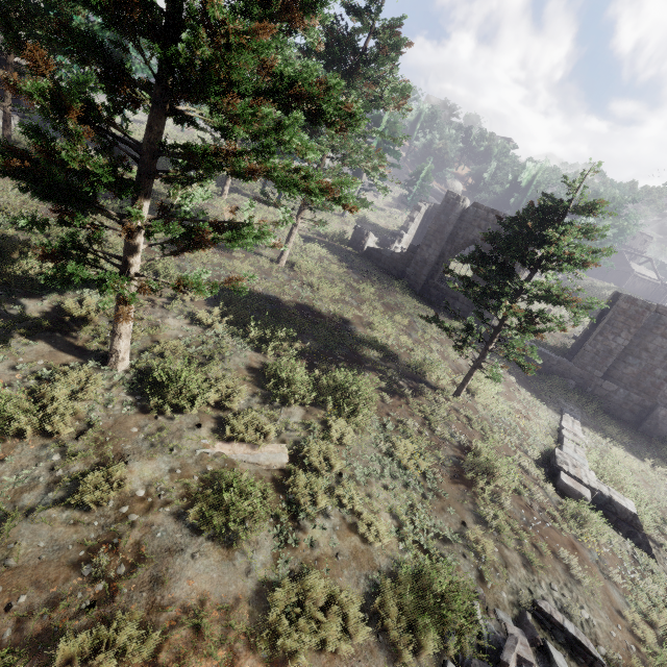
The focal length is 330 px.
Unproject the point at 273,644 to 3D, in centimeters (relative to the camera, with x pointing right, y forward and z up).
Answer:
(-81, 448, -418)

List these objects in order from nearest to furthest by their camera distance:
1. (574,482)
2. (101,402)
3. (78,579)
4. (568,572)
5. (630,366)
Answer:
(78,579) → (101,402) → (568,572) → (574,482) → (630,366)

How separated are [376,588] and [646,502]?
1112 centimetres

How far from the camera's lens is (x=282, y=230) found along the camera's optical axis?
2109 centimetres

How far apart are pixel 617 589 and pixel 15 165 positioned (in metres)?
14.6

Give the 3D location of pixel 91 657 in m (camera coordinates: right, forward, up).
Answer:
(-2.71, 3.73, -3.62)

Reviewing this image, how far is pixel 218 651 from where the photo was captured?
407 centimetres

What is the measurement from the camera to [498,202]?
2124 inches

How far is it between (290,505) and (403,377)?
6.95 metres

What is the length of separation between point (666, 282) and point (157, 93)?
7367cm

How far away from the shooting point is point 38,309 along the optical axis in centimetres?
802

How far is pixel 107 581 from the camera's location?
4.34 m

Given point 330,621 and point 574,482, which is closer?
point 330,621

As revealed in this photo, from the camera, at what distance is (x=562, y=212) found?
993cm

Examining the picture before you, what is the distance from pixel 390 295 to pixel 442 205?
6.72m

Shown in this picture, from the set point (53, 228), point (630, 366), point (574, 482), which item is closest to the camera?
point (574, 482)

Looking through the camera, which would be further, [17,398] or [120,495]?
[17,398]

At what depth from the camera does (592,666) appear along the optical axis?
6.19 metres

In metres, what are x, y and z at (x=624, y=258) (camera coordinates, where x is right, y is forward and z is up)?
(49.02, 56.12, 12.54)

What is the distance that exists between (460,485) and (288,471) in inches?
186

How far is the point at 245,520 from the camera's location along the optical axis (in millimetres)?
5762

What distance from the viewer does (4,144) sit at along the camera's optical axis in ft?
19.9

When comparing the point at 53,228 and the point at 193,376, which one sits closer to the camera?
the point at 193,376
